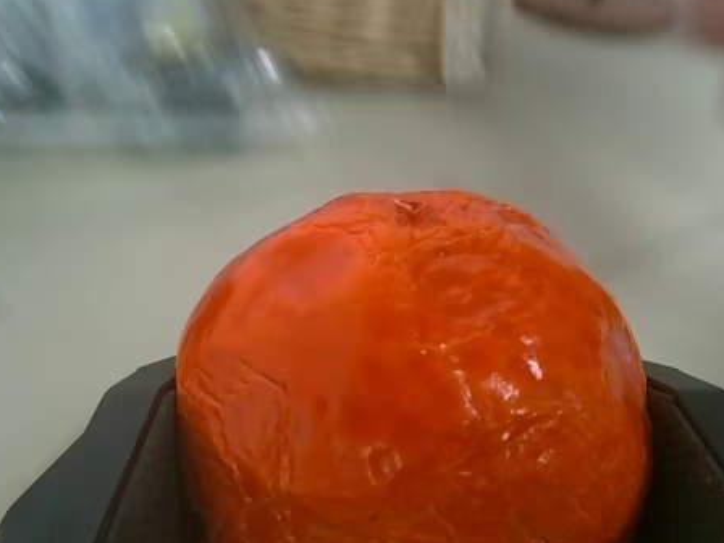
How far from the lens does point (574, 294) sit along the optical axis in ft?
0.24

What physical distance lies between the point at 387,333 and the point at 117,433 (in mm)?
32

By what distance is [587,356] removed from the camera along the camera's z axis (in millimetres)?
70

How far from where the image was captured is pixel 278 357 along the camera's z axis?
0.07 metres

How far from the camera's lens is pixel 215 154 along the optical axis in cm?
36.1

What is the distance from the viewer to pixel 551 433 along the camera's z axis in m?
0.07

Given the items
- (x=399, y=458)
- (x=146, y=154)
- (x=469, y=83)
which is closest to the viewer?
(x=399, y=458)

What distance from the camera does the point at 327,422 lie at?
64mm

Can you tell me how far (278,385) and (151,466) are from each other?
0.02 metres

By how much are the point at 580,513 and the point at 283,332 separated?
37 millimetres

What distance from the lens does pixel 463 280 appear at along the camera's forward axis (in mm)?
70

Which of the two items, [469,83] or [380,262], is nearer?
[380,262]

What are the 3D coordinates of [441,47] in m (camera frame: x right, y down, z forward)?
(0.052, -0.147, 0.433)

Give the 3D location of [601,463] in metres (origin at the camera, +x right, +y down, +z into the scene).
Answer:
(0.025, 0.020, 0.067)

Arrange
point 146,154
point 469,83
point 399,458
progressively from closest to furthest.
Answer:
point 399,458
point 146,154
point 469,83

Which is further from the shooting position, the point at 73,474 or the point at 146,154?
the point at 146,154

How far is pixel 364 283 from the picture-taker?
0.225 ft

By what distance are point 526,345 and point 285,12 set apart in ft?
1.35

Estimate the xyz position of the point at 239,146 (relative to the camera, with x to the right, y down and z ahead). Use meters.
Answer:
(-0.070, -0.071, 0.369)

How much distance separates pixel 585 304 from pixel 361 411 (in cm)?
3.0

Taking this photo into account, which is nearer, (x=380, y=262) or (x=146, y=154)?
(x=380, y=262)

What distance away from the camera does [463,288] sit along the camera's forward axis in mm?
70

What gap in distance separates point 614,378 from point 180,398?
51 mm
